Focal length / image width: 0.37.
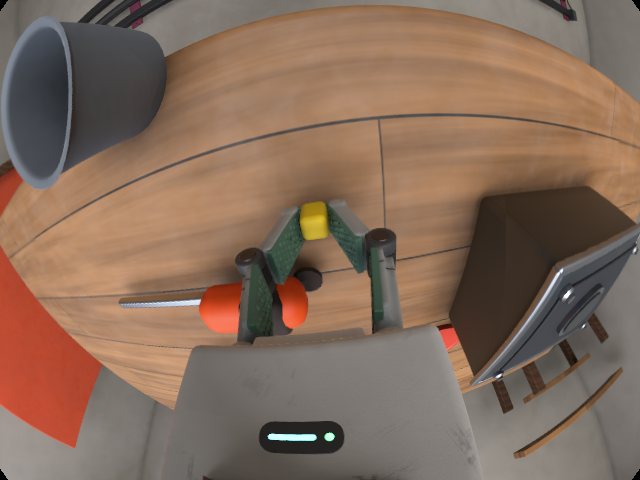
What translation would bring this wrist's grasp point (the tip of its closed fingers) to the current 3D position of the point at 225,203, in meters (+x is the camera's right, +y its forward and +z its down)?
(-0.072, 0.017, -0.019)

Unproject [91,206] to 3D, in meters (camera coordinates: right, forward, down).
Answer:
(-0.236, 0.162, -0.035)

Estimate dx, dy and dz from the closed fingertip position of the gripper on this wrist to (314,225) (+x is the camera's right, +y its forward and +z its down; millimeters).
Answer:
(-1, -16, 1)

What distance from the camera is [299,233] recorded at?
156 millimetres

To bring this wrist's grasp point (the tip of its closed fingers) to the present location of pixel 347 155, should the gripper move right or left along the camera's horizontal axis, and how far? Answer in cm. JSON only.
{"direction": "right", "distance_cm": 2.2}

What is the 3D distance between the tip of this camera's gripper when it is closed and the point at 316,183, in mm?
34

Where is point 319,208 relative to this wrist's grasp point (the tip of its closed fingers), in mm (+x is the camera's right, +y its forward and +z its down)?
(2, -11, -10)

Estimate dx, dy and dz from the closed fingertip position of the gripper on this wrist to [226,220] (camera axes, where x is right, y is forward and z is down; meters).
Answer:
(-0.074, 0.026, -0.006)

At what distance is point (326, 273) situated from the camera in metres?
0.222

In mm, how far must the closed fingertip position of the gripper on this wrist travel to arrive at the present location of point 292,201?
33

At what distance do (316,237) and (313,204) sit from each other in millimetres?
23

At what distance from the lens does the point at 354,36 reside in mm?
109

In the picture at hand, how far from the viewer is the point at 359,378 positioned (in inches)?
1.94

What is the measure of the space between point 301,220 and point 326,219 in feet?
0.049

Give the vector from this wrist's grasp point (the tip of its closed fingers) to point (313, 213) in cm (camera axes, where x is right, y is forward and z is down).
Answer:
(-0.1, -1.4, -0.6)

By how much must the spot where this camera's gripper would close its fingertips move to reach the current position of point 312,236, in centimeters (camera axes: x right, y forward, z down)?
(-0.2, -1.2, 0.8)

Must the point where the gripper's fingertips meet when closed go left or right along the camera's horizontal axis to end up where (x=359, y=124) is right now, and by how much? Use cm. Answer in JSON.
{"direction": "right", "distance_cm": 2.9}

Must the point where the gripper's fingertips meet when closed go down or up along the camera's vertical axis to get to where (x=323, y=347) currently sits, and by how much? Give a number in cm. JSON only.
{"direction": "down", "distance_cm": 3.8}

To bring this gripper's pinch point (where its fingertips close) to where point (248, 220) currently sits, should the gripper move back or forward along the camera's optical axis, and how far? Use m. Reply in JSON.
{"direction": "forward", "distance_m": 0.027}

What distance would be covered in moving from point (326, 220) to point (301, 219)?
1.5 cm
